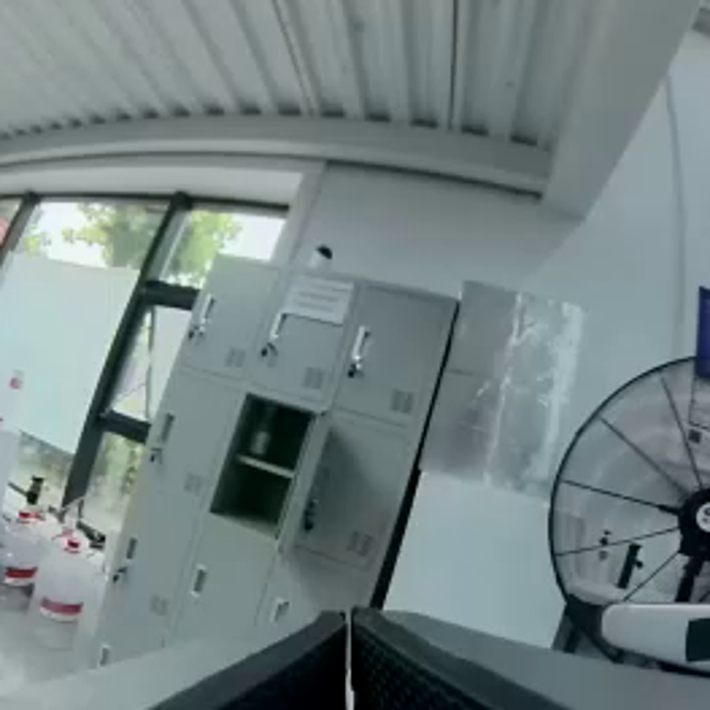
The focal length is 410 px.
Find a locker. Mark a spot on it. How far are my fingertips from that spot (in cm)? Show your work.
Where the fingertips would meet: pixel (360, 598), depth ≈ 11.0 cm
Locker: pixel (395, 330), depth ≈ 126.3 cm
Ahead = object depth - fingertip depth = 126.3 - 11.0 = 115.3 cm
Right of the fingertips ≈ 18.9 cm
Down from the fingertips ≈ -30.9 cm
Distance = √(ahead² + right² + down²) = √(115.3² + 18.9² + (-30.9)²) = 120.9 cm
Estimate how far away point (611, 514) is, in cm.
92.0
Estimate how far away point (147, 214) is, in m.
2.530
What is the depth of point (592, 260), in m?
1.611
